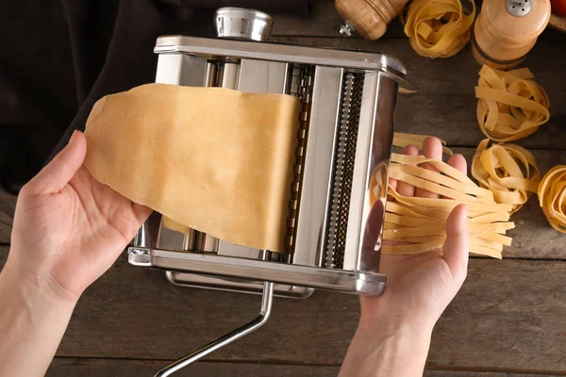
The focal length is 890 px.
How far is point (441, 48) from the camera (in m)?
0.874
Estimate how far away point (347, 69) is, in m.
0.733
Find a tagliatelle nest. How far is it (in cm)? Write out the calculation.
Location: (509, 104)
Opposite edges: (479, 71), (535, 131)
Apparent size = sqrt((535 - 479)^2 + (131 - 71)^2) = 82 px
Real size ≈ 8.1 cm
Distance = focal length * real size / apparent size = 890 * 8.1 / 82 = 87.9 cm
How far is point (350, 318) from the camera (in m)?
0.897
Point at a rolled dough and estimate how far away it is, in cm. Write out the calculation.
Location: (201, 157)
Opposite edges: (88, 122), (290, 184)
Apparent size = sqrt((290 - 88)^2 + (184 - 122)^2) = 211 px
Real size ≈ 17.5 cm
Distance = focal length * real size / apparent size = 890 * 17.5 / 211 = 73.8 cm
